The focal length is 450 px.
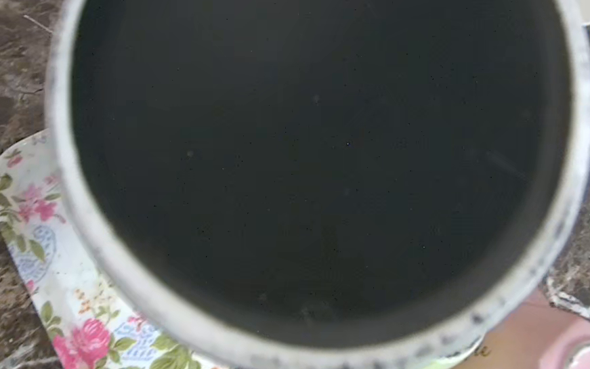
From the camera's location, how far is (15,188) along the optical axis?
0.806 ft

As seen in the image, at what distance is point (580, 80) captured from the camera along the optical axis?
62mm

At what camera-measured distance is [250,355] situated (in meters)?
0.058

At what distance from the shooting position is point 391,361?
5.8 centimetres

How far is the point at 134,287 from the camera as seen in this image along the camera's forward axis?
0.061 meters

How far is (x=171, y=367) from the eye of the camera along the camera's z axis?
25.4 centimetres

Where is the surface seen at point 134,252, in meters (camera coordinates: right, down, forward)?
(-0.020, 0.008, 0.061)

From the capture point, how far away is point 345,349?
59 mm

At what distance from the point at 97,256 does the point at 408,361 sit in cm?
4.0

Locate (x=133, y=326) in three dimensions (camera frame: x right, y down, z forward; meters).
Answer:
(-0.082, 0.065, 0.253)

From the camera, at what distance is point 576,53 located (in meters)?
0.062

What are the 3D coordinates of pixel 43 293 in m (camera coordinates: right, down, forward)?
(-0.124, 0.048, 0.244)

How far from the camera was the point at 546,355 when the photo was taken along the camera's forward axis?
0.647 feet
